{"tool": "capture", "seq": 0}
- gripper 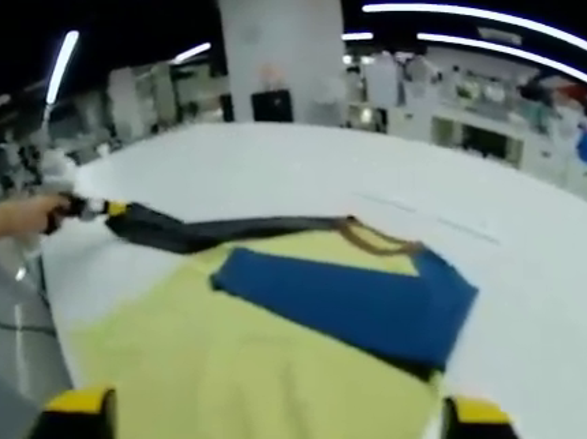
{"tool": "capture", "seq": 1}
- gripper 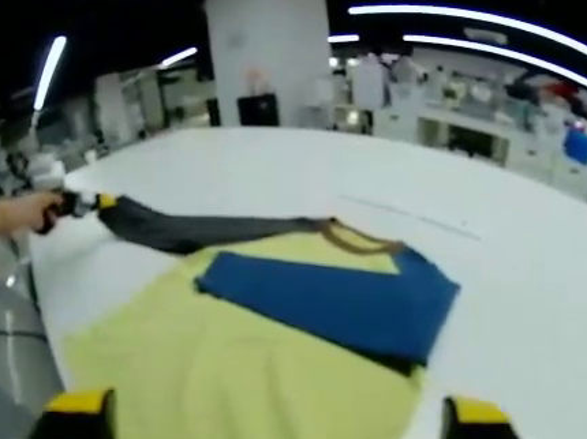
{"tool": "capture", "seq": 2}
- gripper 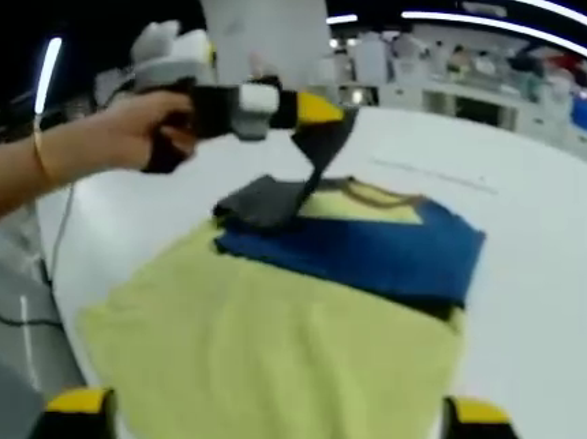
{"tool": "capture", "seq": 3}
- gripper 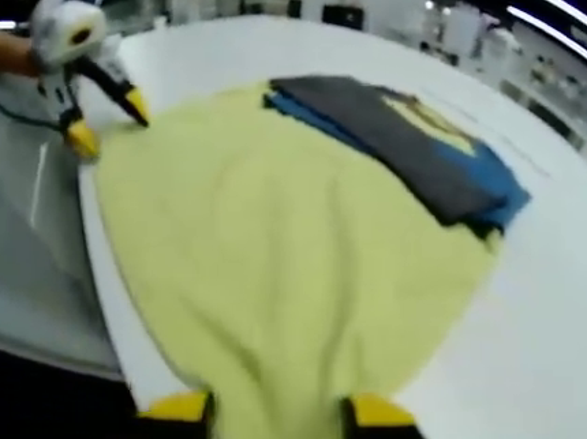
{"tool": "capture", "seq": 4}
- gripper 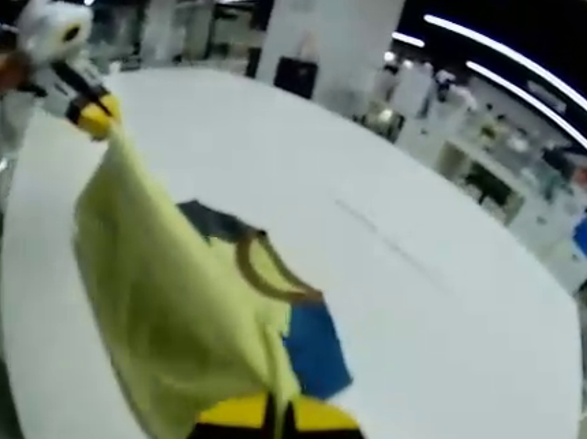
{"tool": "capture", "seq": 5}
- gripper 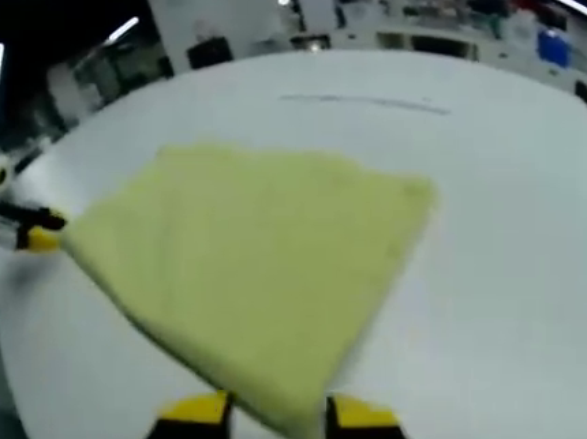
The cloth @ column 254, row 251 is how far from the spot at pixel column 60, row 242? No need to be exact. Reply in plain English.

The spot at pixel column 60, row 242 and the cloth @ column 254, row 251 are 0.3 meters apart.

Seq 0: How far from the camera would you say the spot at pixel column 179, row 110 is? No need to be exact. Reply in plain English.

The spot at pixel column 179, row 110 lies at roughly 5.5 meters from the camera.

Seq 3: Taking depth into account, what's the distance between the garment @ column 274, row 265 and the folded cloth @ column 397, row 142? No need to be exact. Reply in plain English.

The straight-line distance between the garment @ column 274, row 265 and the folded cloth @ column 397, row 142 is 0.2 meters.

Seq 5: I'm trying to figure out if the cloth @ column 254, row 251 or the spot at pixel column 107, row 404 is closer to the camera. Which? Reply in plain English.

Comparing the cloth @ column 254, row 251 with the spot at pixel column 107, row 404, the nearer to the camera is the spot at pixel column 107, row 404.

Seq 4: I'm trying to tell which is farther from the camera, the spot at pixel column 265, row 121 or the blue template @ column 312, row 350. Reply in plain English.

Of the spot at pixel column 265, row 121 and the blue template @ column 312, row 350, the more remote from the camera is the spot at pixel column 265, row 121.

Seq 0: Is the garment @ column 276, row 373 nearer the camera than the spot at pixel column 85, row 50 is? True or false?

true

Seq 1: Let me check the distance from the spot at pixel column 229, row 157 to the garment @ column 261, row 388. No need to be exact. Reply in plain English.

A string stretched from the spot at pixel column 229, row 157 to the garment @ column 261, row 388 would measure 0.9 meters.

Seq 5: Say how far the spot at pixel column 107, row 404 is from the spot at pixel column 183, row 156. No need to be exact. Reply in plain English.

As the crow flies, the spot at pixel column 107, row 404 to the spot at pixel column 183, row 156 is 0.3 meters.

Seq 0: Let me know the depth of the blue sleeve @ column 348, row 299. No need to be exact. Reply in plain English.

The scene depth at the blue sleeve @ column 348, row 299 is 0.3 meters.

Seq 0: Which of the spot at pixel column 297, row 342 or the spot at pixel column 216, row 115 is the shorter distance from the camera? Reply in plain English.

Comparing how far the spot at pixel column 297, row 342 and the spot at pixel column 216, row 115 are from the camera, the nearer is the spot at pixel column 297, row 342.

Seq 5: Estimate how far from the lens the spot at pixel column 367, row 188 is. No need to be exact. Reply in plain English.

From where the picture was taken, the spot at pixel column 367, row 188 is about 0.2 meters away.

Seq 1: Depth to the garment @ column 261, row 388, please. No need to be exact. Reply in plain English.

The distance between the lens and the garment @ column 261, row 388 is 0.2 meters.

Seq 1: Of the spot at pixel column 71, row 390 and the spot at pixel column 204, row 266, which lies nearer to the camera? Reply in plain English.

Looking at the spot at pixel column 71, row 390 and the spot at pixel column 204, row 266, what sits nearer the lens is the spot at pixel column 71, row 390.

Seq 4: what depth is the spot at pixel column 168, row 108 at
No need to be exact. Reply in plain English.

Along the camera's viewing axis, the spot at pixel column 168, row 108 is 0.8 meters out.

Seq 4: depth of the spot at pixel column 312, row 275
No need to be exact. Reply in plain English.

From where the picture was taken, the spot at pixel column 312, row 275 is about 0.4 meters away.

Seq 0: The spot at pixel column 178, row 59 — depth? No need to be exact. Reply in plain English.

The camera sees the spot at pixel column 178, row 59 at a depth of 4.9 meters.

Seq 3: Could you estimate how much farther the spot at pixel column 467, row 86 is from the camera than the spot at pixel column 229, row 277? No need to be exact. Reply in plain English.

The spot at pixel column 467, row 86 is more remote from the camera than the spot at pixel column 229, row 277 by 0.5 meters.

